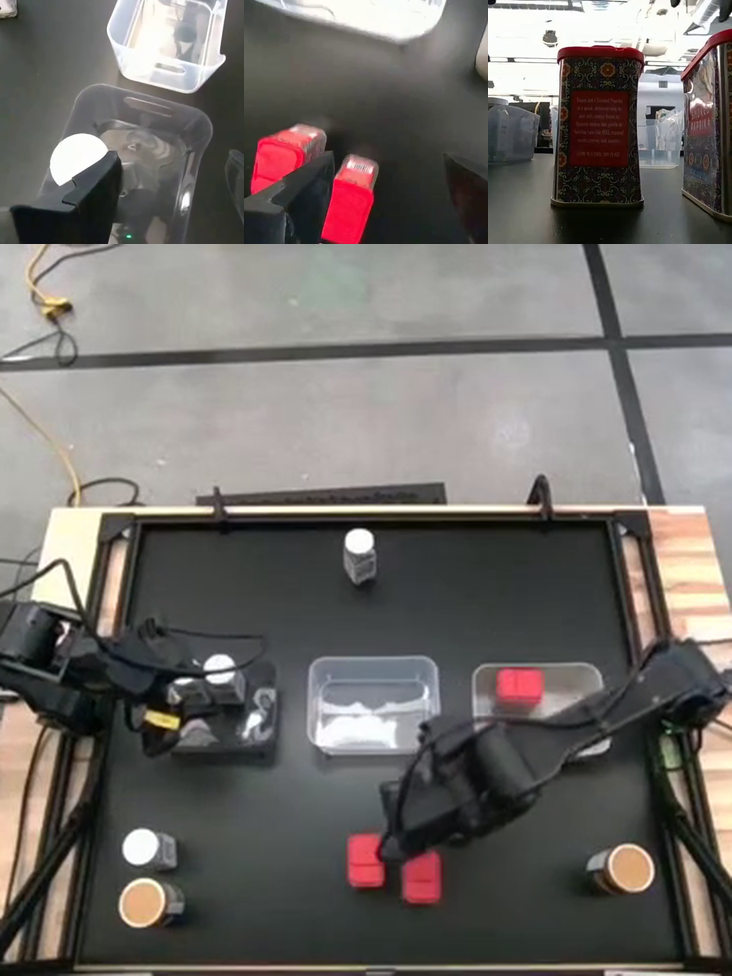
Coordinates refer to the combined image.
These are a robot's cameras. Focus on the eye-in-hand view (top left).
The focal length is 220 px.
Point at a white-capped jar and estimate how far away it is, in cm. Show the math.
Location: (78, 157)
Endpoints: (50, 170), (98, 138)
Apparent size = √((98 − 50)² + (170 − 138)²) = 58 px
Real size ≈ 4.4 cm
Distance from the camera = focal length × real size ÷ apparent size = 220 × 4.4 ÷ 58 = 16.7 cm
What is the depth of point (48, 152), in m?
0.29
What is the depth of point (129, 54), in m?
0.26
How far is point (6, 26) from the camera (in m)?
0.34
